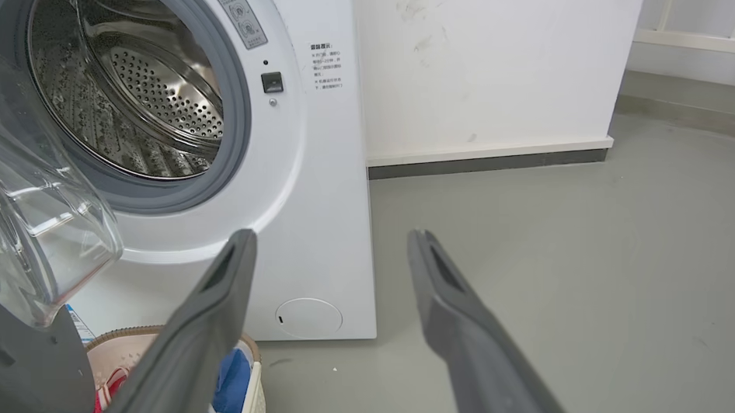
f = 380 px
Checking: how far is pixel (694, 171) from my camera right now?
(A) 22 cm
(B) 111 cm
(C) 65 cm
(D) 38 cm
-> B
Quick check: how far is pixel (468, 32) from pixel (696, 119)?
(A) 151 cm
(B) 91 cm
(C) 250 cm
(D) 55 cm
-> B
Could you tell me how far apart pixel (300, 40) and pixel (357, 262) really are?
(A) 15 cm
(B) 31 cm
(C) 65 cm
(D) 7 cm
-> B
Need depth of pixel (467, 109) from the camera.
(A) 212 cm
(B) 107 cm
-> B
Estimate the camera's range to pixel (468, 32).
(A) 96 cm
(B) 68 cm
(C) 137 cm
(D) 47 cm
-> A
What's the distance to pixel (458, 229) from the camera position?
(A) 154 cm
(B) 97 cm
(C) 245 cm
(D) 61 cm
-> B
